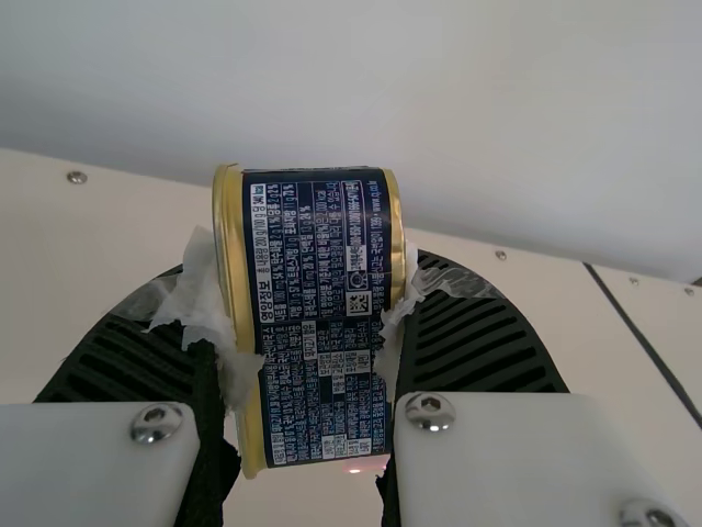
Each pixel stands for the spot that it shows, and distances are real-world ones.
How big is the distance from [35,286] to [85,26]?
19.7 centimetres

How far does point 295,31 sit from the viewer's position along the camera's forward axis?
34.3 centimetres

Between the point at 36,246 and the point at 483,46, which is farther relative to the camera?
the point at 483,46

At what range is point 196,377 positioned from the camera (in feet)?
0.273

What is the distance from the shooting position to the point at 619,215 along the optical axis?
1.746ft

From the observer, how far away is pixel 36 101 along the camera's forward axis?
34.7 cm

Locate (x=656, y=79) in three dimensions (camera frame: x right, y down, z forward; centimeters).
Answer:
(28.9, -16.8, 40.1)

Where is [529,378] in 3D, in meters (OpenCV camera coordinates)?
(0.035, 0.024, 0.084)

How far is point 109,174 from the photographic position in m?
0.344

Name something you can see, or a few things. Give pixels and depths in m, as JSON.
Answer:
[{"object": "can", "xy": [323, 253], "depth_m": 0.105}]

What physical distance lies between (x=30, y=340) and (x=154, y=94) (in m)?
0.221

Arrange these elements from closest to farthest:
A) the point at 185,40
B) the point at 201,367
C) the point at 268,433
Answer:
the point at 201,367 < the point at 268,433 < the point at 185,40

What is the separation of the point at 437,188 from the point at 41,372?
1.295ft

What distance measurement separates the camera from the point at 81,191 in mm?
322

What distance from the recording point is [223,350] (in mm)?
99

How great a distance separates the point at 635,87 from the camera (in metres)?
0.405

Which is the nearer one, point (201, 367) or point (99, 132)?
point (201, 367)

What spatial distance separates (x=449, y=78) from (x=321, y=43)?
11.8 cm
